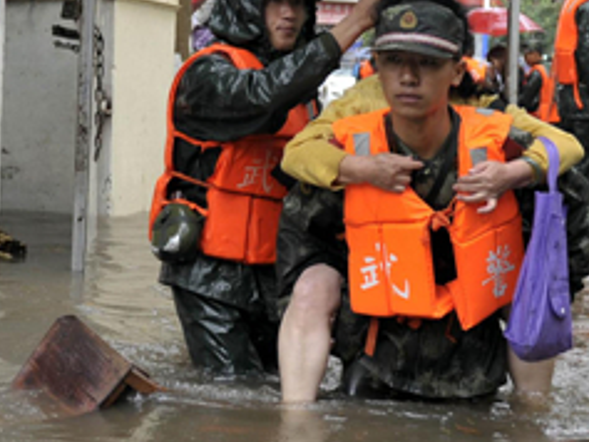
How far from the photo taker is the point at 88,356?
5.26 meters

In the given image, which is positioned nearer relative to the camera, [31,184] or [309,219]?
[309,219]

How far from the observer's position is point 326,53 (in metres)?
4.99

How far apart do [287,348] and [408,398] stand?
0.49m

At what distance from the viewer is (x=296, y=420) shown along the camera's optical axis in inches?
196

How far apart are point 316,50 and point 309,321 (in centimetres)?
95

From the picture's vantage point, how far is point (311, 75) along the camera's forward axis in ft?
16.4

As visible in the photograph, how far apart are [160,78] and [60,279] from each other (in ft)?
15.1

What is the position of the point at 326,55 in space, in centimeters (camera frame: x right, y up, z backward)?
(11, 57, -498)

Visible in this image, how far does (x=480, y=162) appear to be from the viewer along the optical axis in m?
4.88

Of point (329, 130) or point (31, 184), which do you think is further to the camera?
point (31, 184)

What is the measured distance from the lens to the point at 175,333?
286 inches

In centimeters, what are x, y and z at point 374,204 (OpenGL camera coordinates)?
(27, 6, -494)

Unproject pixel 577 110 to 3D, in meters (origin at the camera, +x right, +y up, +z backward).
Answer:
(1.90, 0.74, -9.83)

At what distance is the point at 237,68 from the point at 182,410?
4.06 ft

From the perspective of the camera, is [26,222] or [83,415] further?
[26,222]

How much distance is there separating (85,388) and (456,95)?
1.68 meters

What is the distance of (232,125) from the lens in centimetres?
524

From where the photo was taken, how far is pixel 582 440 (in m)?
5.03

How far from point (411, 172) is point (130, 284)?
4294mm

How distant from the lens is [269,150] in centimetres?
545
